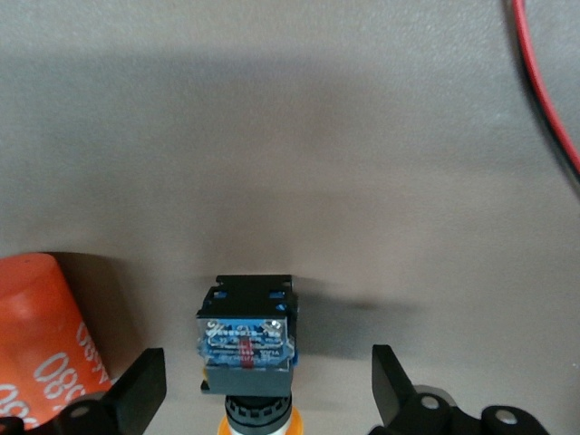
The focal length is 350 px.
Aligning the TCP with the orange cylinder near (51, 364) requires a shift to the left.
